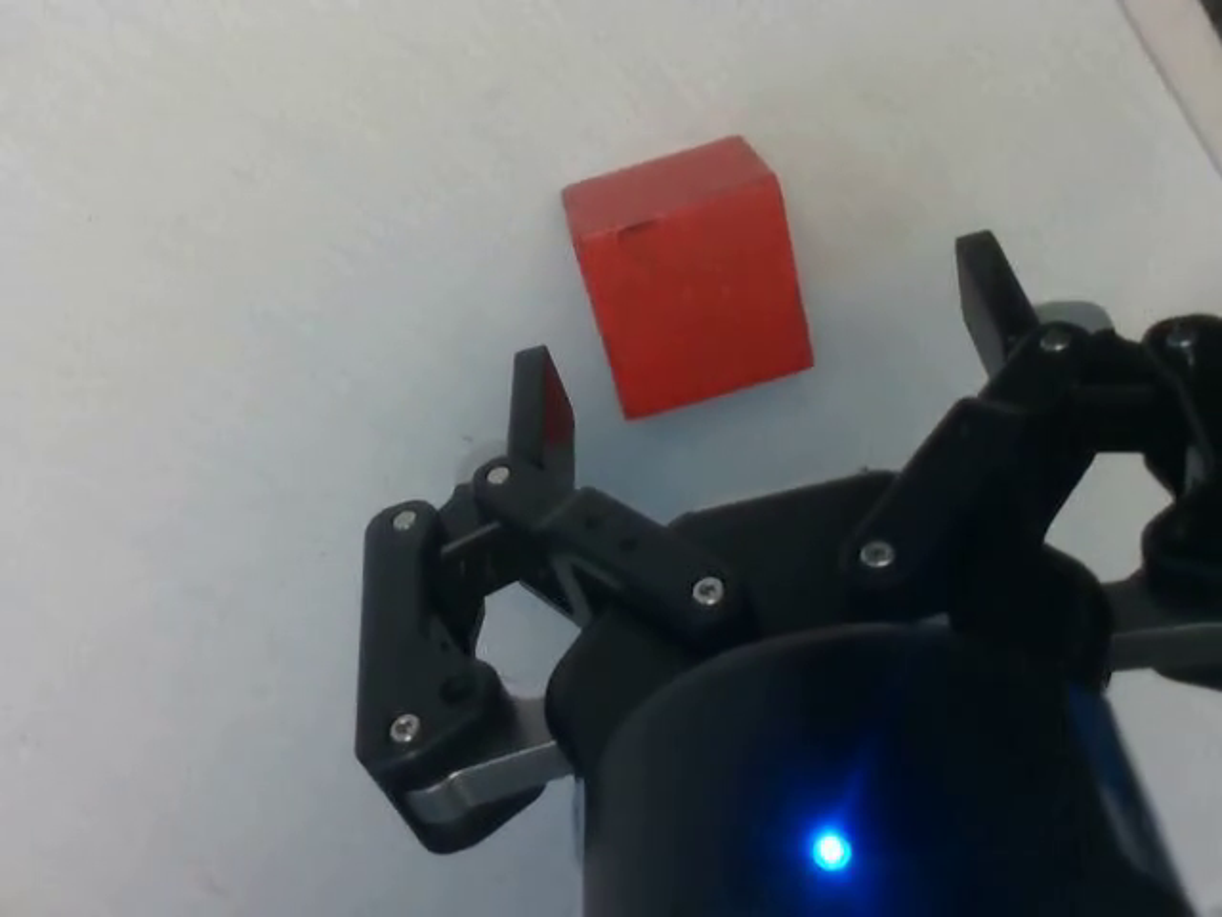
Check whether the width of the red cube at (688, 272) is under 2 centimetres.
nope

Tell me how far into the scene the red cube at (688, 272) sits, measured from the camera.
275 millimetres

